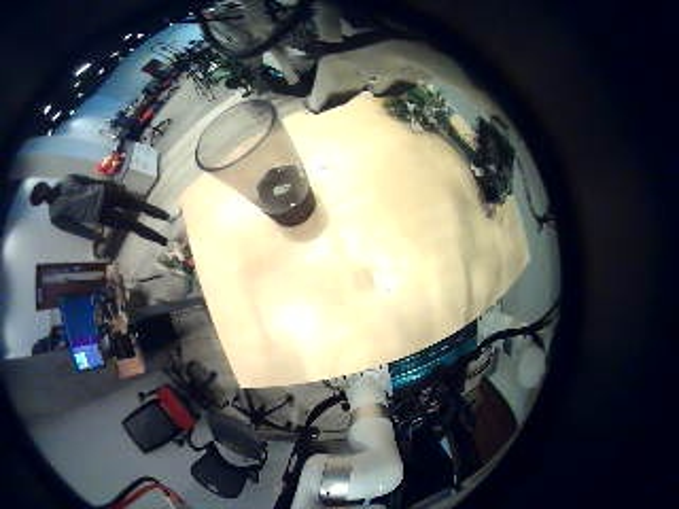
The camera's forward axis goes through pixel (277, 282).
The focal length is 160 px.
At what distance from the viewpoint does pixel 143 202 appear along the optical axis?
3.885 feet

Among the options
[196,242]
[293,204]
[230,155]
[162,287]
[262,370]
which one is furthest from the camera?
[162,287]

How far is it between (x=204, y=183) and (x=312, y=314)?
0.560 metres

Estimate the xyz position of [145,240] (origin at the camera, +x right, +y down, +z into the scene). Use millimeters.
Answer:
(-1925, -609, 1862)

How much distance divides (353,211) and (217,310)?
468mm

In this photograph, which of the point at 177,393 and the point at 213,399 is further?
the point at 213,399

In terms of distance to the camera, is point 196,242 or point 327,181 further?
point 196,242

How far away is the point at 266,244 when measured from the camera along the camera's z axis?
1.330ft

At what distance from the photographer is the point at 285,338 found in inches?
15.83

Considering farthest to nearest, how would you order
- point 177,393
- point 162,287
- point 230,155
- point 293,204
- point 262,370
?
1. point 162,287
2. point 177,393
3. point 262,370
4. point 293,204
5. point 230,155

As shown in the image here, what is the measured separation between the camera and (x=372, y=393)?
0.297m

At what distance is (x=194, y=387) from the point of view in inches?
62.96

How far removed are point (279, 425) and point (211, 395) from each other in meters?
0.854

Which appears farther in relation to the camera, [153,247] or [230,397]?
[153,247]

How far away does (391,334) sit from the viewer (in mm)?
306

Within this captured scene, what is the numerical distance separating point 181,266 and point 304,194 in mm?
1235

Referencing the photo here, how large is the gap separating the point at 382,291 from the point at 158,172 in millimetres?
3065

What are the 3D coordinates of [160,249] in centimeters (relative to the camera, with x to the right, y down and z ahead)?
(-147.0, -41.7, 170.1)

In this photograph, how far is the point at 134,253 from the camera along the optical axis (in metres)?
2.006

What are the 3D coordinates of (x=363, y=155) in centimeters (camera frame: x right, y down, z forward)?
(21.8, -31.8, 29.7)

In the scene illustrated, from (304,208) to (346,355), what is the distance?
352 mm

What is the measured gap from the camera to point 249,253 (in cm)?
42.5

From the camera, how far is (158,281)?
1684 millimetres
